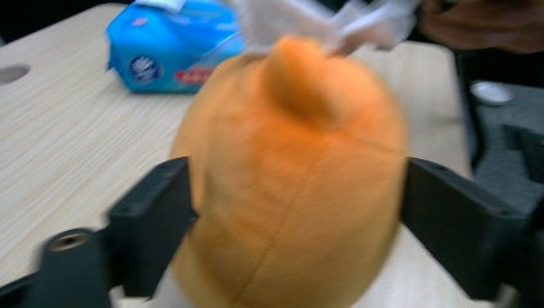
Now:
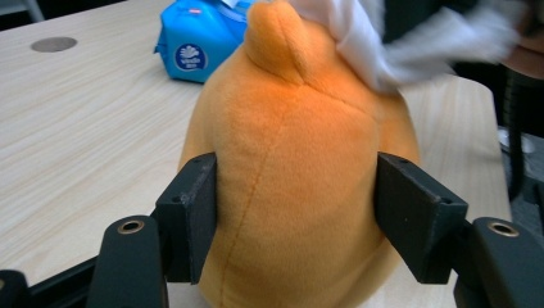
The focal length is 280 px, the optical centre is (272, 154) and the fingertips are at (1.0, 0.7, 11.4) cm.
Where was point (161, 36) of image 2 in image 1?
[111, 52]
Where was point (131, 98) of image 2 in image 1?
[93, 119]
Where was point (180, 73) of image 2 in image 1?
[139, 85]
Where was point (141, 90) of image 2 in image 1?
[102, 109]
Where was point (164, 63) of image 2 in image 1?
[122, 78]
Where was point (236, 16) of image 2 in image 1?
[183, 19]
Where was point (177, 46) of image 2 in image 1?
[129, 60]
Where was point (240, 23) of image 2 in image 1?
[188, 26]
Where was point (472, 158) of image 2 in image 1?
[435, 122]
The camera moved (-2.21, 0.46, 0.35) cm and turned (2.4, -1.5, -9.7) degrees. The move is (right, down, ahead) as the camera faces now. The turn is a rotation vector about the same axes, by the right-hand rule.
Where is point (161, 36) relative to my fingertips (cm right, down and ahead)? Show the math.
In image 1: (111, 52)
Lens distortion: small
With the camera's turn undone = (111, 52) rotated by (-2.4, 1.5, 9.7) degrees = (141, 42)
Parallax in x = 141 - 161 = -20 px
Pixels from centre = 141 - 272 = -131 px
Depth = (focal length * move right - pixels from centre * move ahead) / parallax = (280 * (-2.21) - (-131) * 0.35) / (-20) = (-618.8 - (-45.85)) / (-20) = -572.95 / (-20) = 28.6 cm
Right of the camera: about -11.5 cm
Down from the camera: about -12.2 cm
From the fingertips = (right, down, depth) - fingertips = (-11.5, -12.2, 28.6) - (1.0, 0.7, 11.4) = (-12.5, -12.9, 17.2) cm
Between the fingers? no
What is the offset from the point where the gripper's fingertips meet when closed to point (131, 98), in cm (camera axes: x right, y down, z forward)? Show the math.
In image 1: (93, 119)
Lens distortion: small
With the camera's turn undone = (93, 119) rotated by (-2.4, 1.5, 9.7) degrees = (111, 103)
Parallax in x = 111 - 131 = -20 px
Pixels from centre = 111 - 272 = -161 px
Depth = (focal length * move right - pixels from centre * move ahead) / parallax = (280 * (-2.21) - (-161) * 0.35) / (-20) = (-618.8 - (-56.35)) / (-20) = -562.45 / (-20) = 28.1 cm
Right of the camera = (x - centre x) * depth / focal length = (131 - 272) * 28.1 / 280 = -14.2 cm
Down from the camera = (y - centre y) * depth / focal length = (98 - 154) * 28.1 / 280 = -5.6 cm
From the fingertips = (right, down, depth) - fingertips = (-14.2, -5.6, 28.1) - (1.0, 0.7, 11.4) = (-15.2, -6.3, 16.7) cm
Between the fingers? no
